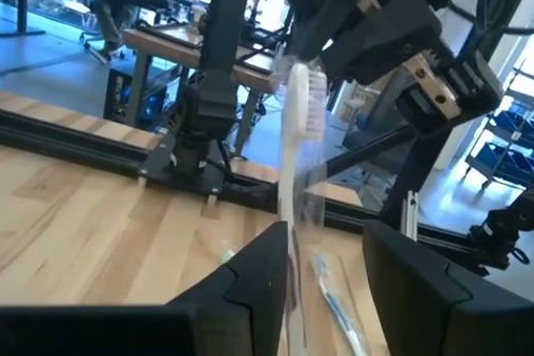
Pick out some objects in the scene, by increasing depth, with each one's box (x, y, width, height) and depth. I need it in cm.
wrapped toothbrush: [274, 56, 53, 300]; 13.2 cm
wrapped toothbrush: [312, 253, 58, 103]; 40.8 cm
wooden desk: [123, 25, 150, 130]; 156.2 cm
black computer tower: [103, 61, 77, 69]; 239.1 cm

